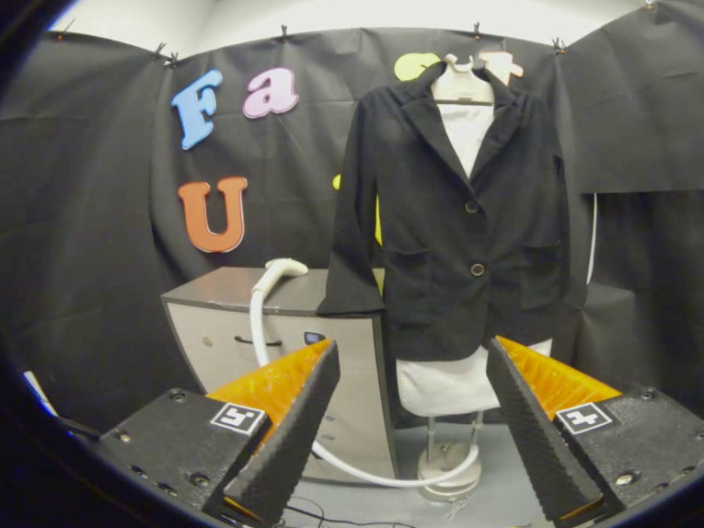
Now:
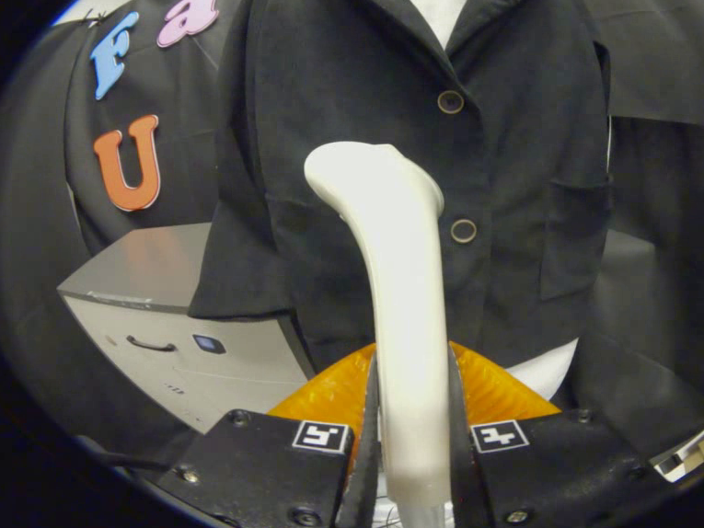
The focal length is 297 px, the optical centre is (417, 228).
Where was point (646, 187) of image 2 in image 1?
[623, 245]
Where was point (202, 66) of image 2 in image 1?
[286, 144]
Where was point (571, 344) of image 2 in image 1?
[547, 343]
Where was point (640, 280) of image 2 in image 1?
[623, 321]
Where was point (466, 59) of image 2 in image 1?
[479, 183]
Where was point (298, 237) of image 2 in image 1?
[398, 269]
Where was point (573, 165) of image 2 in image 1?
[536, 234]
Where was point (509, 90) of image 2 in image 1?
[500, 198]
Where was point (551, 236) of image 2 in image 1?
[524, 273]
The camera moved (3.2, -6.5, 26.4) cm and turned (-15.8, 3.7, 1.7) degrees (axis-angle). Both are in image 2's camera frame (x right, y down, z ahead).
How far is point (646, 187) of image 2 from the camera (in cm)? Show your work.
In image 1: (623, 245)
Lens distortion: too large to triangulate
Depth by eye ≈ 65.2 cm
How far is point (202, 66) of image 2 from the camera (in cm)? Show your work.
In image 1: (286, 144)
Lens distortion: too large to triangulate
Depth by eye ≈ 46.6 cm
